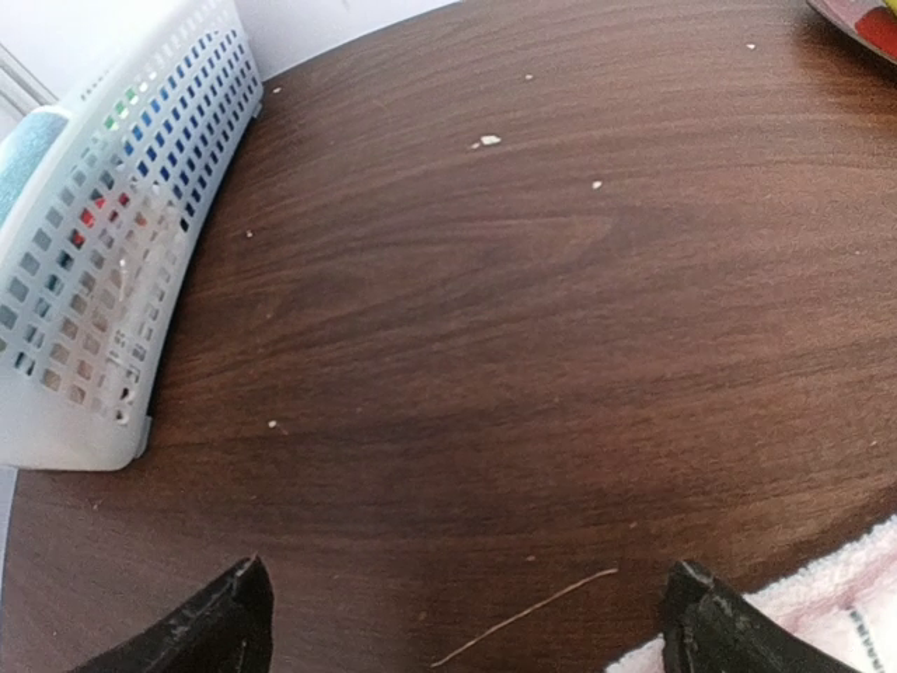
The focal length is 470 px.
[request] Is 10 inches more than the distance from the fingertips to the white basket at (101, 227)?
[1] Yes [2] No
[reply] 1
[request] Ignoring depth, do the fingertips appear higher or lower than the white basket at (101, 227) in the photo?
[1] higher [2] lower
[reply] 2
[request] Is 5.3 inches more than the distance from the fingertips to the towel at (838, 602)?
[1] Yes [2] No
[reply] 1
